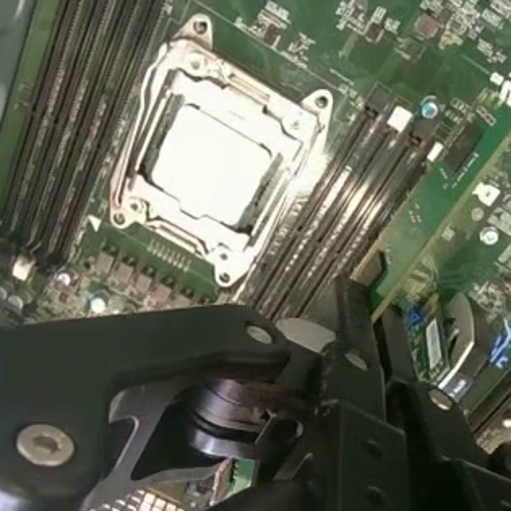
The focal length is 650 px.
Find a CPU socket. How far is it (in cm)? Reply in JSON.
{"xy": [221, 150], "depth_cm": 27.2}
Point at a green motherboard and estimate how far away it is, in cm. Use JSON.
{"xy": [505, 55], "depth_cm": 24.8}
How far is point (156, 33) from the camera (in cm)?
25.6
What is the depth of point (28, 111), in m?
0.28
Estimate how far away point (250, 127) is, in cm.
26.6
